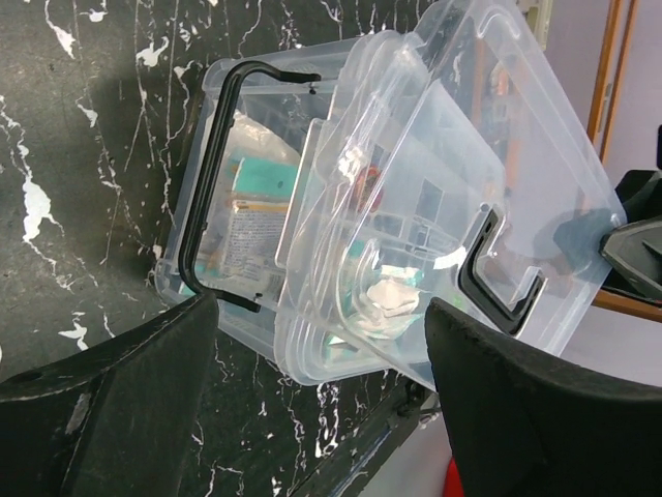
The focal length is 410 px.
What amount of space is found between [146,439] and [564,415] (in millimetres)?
84

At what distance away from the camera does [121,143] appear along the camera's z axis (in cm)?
21.6

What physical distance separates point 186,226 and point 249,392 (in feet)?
0.678

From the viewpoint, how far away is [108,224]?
0.721 ft

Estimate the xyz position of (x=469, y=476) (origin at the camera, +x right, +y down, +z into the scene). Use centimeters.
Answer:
(3.6, 5.6, 10.1)

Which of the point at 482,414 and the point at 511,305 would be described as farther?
the point at 511,305

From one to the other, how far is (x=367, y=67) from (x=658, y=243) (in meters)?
0.247

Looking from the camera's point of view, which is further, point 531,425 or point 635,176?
point 635,176

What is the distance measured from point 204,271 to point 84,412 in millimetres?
178

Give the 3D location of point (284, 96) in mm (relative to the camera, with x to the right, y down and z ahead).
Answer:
(-21, -83, 217)

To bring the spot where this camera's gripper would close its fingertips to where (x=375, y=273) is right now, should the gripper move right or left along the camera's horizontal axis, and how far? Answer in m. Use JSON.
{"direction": "right", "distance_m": 0.027}

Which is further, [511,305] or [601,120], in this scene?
[601,120]

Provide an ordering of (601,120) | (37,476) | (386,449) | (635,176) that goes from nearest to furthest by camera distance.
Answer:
(37,476)
(635,176)
(601,120)
(386,449)

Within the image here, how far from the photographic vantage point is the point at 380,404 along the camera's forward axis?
54.6cm

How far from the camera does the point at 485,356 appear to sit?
91 millimetres

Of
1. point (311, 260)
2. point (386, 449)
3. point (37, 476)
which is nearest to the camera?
point (37, 476)

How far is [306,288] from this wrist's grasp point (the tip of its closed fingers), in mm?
17

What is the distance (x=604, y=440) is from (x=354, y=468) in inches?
21.28

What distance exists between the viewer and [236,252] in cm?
23.9

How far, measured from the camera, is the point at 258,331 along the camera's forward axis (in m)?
0.187

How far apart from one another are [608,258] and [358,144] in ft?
0.683

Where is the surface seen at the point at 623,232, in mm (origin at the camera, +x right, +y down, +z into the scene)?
(197, -12, 263)

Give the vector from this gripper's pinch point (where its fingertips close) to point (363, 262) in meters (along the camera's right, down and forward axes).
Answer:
(0.020, -0.014, 0.036)

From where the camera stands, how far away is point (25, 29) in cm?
17.5

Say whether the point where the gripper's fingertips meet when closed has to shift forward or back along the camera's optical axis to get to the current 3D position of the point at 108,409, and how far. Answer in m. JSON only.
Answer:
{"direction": "back", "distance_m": 0.074}

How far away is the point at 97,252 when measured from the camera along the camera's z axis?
21.9 cm

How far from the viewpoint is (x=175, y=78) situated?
0.231 meters
